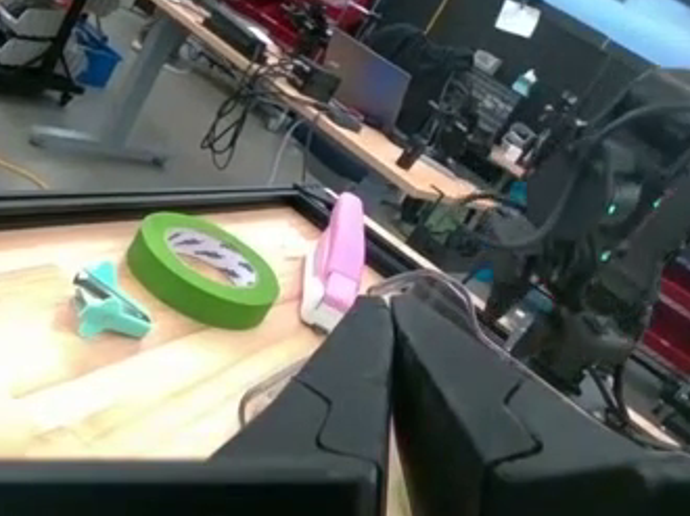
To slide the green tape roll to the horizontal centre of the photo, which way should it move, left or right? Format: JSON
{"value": "right"}
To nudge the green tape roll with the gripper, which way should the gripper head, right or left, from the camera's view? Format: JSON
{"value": "left"}
